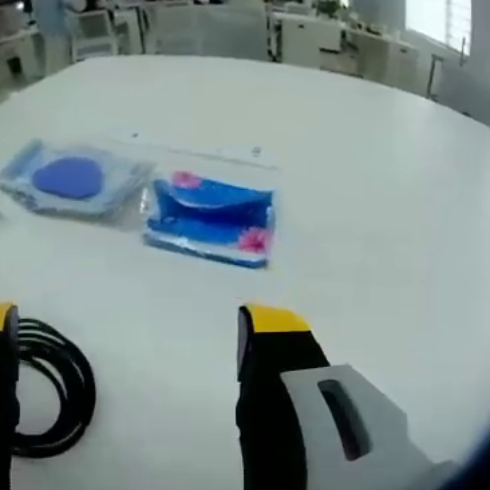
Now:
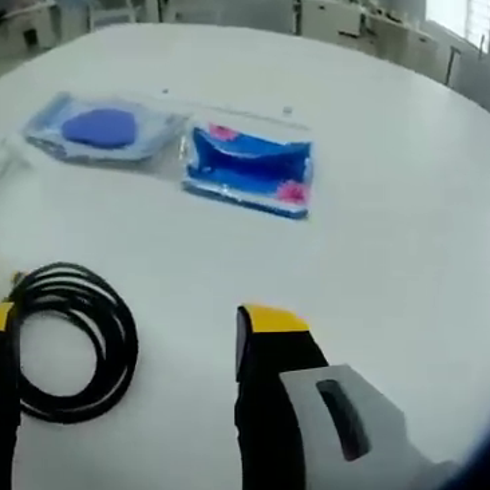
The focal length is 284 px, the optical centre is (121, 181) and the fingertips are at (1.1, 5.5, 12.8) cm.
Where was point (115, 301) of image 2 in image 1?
[75, 352]
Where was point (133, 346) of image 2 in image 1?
[90, 393]
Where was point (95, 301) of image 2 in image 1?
[57, 351]
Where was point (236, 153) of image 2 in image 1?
[197, 204]
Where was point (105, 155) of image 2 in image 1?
[71, 208]
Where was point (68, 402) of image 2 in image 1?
[36, 440]
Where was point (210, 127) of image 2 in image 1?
[174, 176]
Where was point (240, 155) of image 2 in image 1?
[200, 207]
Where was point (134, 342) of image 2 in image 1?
[92, 389]
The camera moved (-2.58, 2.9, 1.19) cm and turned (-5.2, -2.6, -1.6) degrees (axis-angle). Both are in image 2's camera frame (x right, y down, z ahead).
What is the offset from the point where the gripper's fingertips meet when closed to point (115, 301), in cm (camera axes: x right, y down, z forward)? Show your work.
In image 1: (75, 352)
Lens distortion: too large to triangulate
Depth ≈ 18.6 cm
Right of the camera ≈ -0.4 cm
Down from the camera ≈ 8.4 cm
Offset = (right, down, depth) - fingertips = (-0.4, 8.4, 18.6) - (1.1, 5.5, 12.8) = (-1.5, 2.9, 5.8) cm
If I closed now, would that point be between the fingertips? no
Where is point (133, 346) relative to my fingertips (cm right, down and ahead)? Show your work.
In image 1: (90, 393)
Lens distortion: too large to triangulate
Depth ≈ 16.0 cm
Right of the camera ≈ 0.8 cm
Down from the camera ≈ 10.6 cm
Offset = (right, down, depth) - fingertips = (0.8, 10.6, 16.0) - (1.1, 5.5, 12.8) = (-0.3, 5.1, 3.2) cm
If I closed now, would that point be between the fingertips? no
